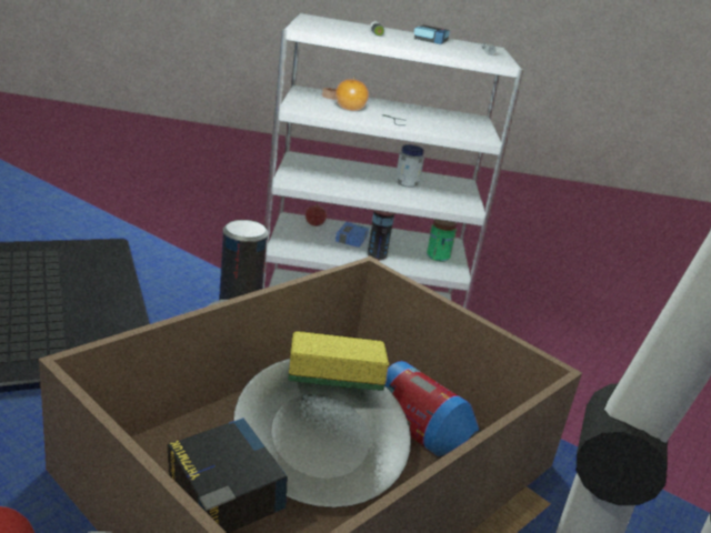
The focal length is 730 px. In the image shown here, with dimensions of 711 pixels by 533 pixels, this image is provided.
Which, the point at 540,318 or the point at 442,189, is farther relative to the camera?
the point at 540,318

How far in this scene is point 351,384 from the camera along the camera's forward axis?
0.71 m

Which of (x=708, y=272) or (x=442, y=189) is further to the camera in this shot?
(x=442, y=189)

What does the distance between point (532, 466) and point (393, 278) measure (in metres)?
0.27

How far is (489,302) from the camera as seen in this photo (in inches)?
101.31

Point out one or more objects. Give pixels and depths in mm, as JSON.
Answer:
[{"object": "sponge", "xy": [338, 361], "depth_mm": 705}, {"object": "laptop", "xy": [21, 308], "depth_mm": 887}, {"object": "box", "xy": [229, 474], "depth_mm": 593}, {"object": "bottle", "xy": [431, 410], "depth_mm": 733}]

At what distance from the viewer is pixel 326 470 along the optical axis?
2.270ft

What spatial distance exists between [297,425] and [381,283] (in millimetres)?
227

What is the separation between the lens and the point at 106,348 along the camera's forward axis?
2.164ft

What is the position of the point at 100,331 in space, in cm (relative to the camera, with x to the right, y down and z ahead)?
(-29.6, 7.6, 86.6)

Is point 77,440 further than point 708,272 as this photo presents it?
Yes

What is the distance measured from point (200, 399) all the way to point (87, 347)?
0.16m

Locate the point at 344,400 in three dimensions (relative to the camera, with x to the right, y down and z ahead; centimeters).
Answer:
(-1.1, 13.9, 75.8)

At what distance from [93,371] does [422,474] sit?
1.014 feet

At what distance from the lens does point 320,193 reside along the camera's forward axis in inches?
68.48

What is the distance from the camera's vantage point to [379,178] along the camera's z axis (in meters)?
1.90

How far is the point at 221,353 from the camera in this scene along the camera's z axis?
2.518 ft

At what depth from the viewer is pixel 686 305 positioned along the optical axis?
0.47m
